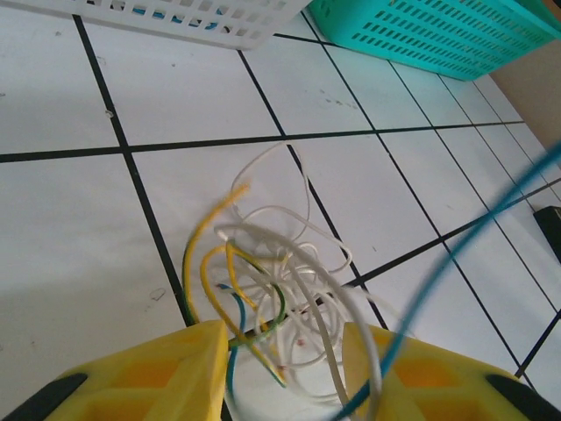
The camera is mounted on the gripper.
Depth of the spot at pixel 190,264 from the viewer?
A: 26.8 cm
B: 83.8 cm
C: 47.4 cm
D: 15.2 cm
D
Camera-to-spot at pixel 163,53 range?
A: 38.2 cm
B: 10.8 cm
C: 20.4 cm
C
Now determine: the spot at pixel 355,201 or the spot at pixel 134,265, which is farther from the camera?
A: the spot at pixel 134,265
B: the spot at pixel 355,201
B
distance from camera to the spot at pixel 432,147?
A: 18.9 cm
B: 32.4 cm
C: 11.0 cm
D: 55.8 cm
B
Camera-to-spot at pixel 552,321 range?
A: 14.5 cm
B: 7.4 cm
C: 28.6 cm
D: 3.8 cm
C
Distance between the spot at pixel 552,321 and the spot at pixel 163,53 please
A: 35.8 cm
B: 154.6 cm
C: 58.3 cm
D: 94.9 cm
A
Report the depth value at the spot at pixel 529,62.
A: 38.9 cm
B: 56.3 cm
B
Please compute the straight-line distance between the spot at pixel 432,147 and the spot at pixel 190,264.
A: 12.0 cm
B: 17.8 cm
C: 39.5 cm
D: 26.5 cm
D
